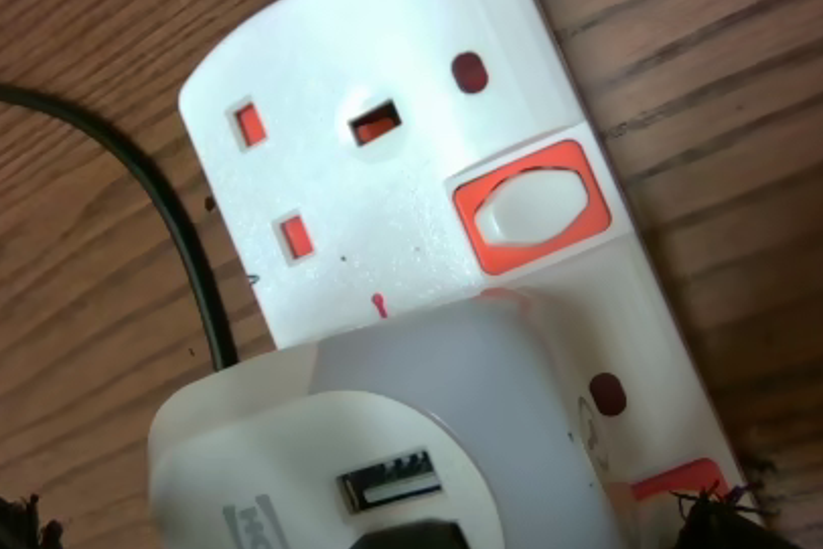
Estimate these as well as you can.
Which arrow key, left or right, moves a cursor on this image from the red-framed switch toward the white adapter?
left

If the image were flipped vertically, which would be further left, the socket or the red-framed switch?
the socket

